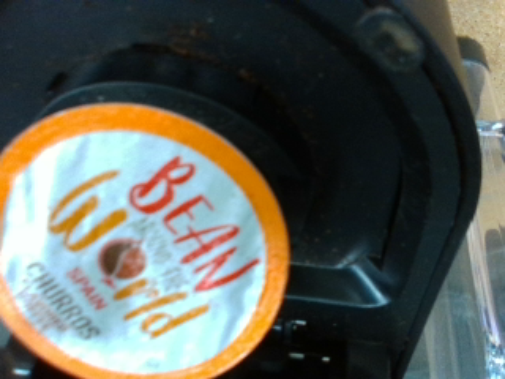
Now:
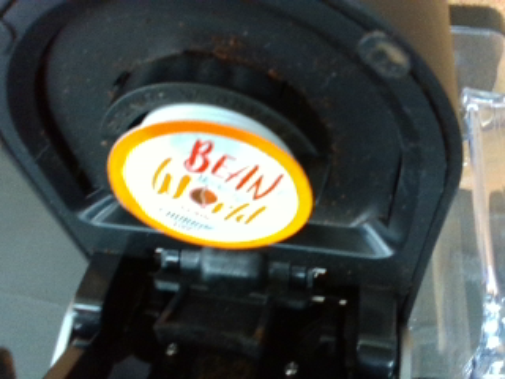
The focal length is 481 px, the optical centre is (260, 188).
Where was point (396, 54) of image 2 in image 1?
[406, 39]
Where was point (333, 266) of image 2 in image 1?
[316, 317]
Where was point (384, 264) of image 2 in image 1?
[377, 315]
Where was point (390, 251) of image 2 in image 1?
[384, 299]
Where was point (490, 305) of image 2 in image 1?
[495, 360]
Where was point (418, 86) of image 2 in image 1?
[431, 84]
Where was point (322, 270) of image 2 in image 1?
[302, 322]
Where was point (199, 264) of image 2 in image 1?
hidden
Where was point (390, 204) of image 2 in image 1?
[385, 241]
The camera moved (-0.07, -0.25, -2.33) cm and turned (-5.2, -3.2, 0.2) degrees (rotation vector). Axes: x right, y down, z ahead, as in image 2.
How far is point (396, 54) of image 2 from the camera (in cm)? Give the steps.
Match in image 1: (406, 39)
Lens distortion: small
With the camera's turn undone = (406, 39) rotated by (5.2, 3.2, -0.2) degrees = (441, -14)
Shift in y = -14 − 54 = -68 px
Pixels from centre = -14 − 188 = -202 px
Depth = (focal length × move down − pixels from centre × move ahead) / shift = (481 × (-0.25) − (-202) × (-2.33)) / (-68) = (-120.25 − 470.66) / (-68) = -590.91 / (-68) = 8.7 cm
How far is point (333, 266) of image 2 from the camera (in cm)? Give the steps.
Match in image 1: (316, 317)
Lens distortion: small
With the camera's turn undone = (316, 317) rotated by (5.2, 3.2, -0.2) degrees = (342, 272)
Shift in x = 342 − 333 = 9 px, too small to triangulate
Estimated depth ≈ 15.3 cm
